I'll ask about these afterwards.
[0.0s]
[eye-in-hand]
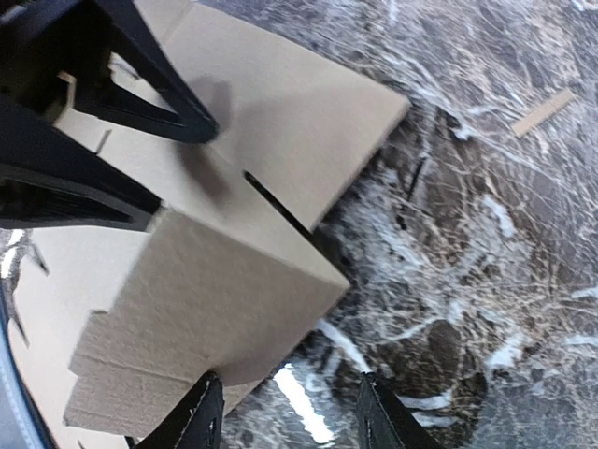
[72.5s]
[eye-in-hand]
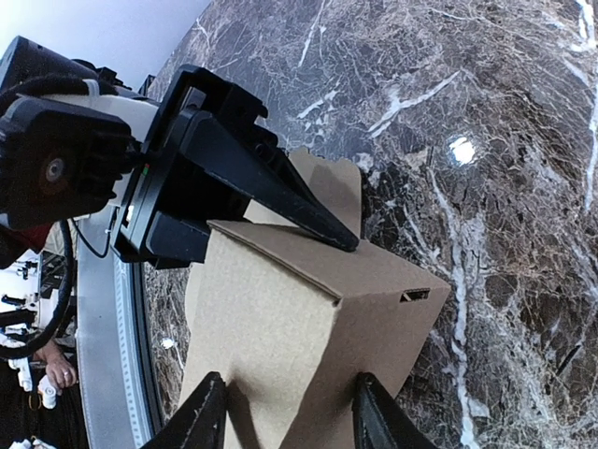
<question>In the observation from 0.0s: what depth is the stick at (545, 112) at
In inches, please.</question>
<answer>Depth: 3.3 inches.</answer>
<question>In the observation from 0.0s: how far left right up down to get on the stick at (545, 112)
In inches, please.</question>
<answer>It needs 3.5 inches to the right and 3.4 inches up.</answer>
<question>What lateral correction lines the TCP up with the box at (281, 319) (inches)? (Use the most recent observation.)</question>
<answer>It comes to 0.1 inches to the left.</answer>
